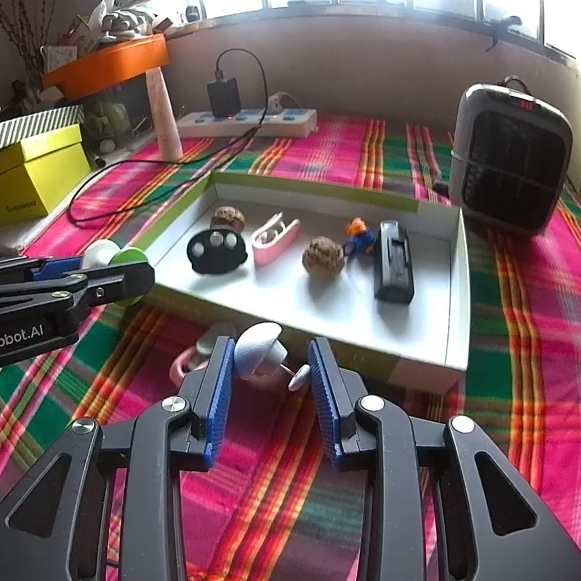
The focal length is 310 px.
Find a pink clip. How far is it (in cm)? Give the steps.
Pixel: (275, 237)
Edge pixels: (262, 225), (284, 250)
Size in pixels = √((284 - 262)² + (250 - 225)²) = 33 px
Actual size ≈ 2.7 cm
Distance from the camera = focal length × actual size / size in pixels = 310 × 2.7 / 33 = 25.4 cm
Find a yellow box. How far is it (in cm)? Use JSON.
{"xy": [32, 187], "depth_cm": 34.7}
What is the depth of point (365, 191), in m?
0.241
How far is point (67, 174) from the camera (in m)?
0.418
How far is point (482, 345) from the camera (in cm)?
16.3
